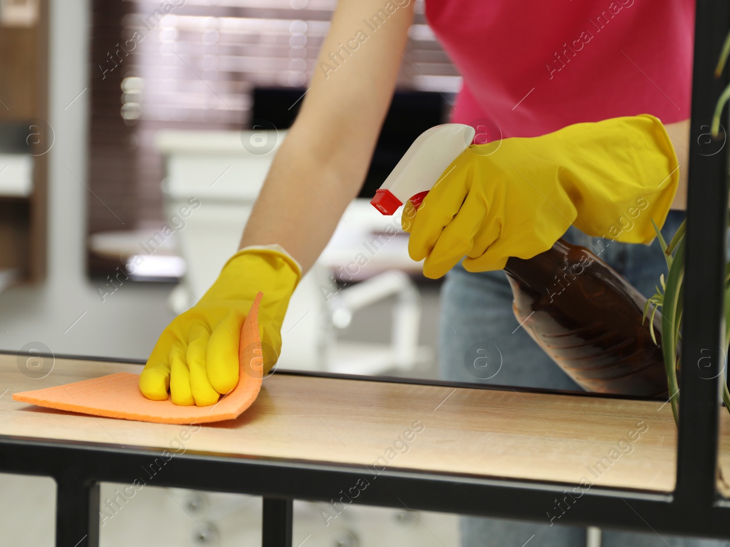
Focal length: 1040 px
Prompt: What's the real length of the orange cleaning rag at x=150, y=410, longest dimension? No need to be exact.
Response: 18 centimeters

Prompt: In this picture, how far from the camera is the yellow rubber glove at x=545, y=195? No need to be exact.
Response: 79 centimeters

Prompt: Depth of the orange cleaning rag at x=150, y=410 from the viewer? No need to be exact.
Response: 72 centimeters

